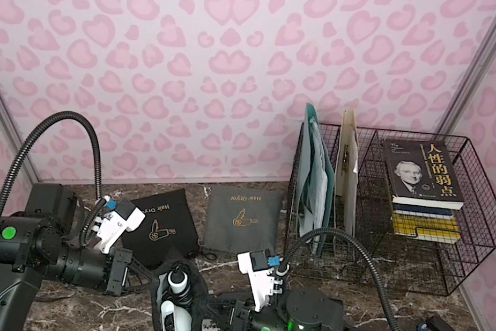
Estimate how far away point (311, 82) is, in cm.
103.5
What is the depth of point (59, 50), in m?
0.953
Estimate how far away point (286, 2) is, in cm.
88.9
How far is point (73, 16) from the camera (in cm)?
90.3
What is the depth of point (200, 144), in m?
1.173
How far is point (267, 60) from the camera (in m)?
0.997
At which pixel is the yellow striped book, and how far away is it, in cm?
(441, 223), 96.0 cm
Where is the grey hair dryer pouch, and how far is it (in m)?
(239, 220), 1.136 m
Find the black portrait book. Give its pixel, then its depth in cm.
(424, 174), 93.6 cm
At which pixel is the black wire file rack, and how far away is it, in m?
(408, 207), 0.920 m
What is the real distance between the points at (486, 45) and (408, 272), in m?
0.563
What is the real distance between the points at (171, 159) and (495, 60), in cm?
85.4
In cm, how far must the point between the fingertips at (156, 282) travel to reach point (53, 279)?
16.4
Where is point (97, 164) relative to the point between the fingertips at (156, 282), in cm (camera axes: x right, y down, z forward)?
-8.0, -18.3, -5.5
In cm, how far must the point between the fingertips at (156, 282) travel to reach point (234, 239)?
47.4
